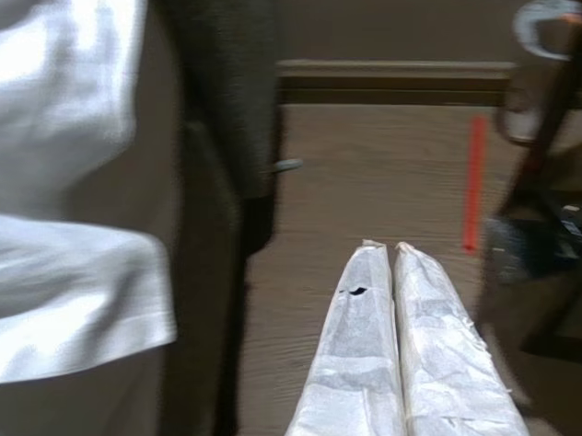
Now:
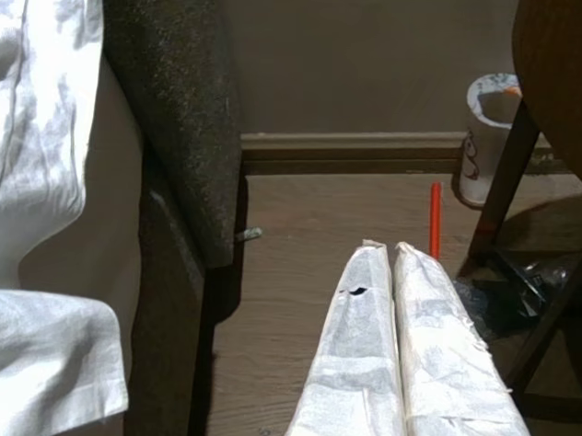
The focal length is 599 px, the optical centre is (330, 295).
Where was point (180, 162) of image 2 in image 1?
[218, 90]
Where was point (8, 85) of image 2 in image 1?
[48, 9]
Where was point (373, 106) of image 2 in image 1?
[416, 32]
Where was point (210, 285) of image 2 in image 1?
[246, 216]
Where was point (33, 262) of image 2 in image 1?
[77, 192]
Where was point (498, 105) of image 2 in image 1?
[550, 34]
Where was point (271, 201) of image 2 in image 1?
[308, 132]
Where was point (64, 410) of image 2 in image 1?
[109, 341]
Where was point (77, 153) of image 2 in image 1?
[117, 81]
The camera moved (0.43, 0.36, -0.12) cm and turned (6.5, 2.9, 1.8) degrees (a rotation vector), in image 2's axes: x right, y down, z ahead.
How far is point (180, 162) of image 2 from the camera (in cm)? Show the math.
In image 1: (218, 90)
Lens distortion: small
Without the rotation = (218, 90) rotated by (-6.5, -2.9, -1.8) degrees = (185, 166)
Parallax in x = 185 − 180 = 5 px, too small to triangulate
Depth by eye ≈ 55.1 cm
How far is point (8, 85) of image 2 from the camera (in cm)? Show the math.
In image 1: (48, 9)
Lens distortion: small
Without the rotation = (48, 9) rotated by (-6.5, -2.9, -1.8) degrees = (16, 92)
Parallax in x = 16 − 8 = 8 px, too small to triangulate
Depth by eye ≈ 27.5 cm
